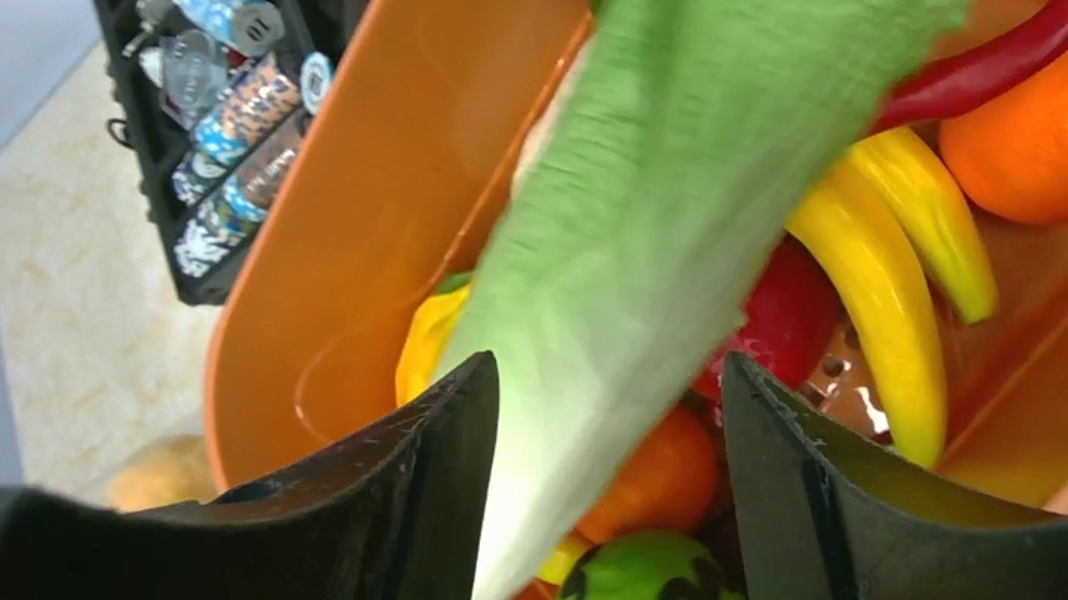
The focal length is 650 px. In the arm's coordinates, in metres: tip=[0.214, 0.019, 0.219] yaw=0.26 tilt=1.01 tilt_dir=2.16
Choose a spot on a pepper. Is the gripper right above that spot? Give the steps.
Pepper: at (976, 76)
Spot straight below the gripper: (803, 334)
Error right in the image ≈ 0.079 m
Error up in the image ≈ 0.091 m
Image right, in the arm's axes = (cos(yaw), sin(yaw)) = (cos(0.26), sin(0.26)) = (0.966, 0.257)
Image up, in the arm's axes = (-sin(yaw), cos(yaw)) = (-0.257, 0.966)
Move = error right × image right + error up × image up = 0.079 × (0.966, 0.257) + 0.091 × (-0.257, 0.966) = (0.053, 0.108) m
Target = tip + move = (0.214, 0.019) + (0.053, 0.108) = (0.267, 0.127) m
Length of the move = √(0.053² + 0.108²) = 0.120 m
Lined up (within 0.02 m)? 0.120 ≥ 0.02, so no
